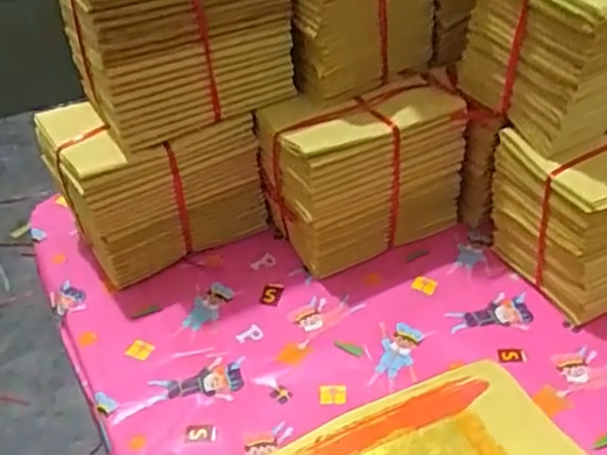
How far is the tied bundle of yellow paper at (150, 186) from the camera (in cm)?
67.7
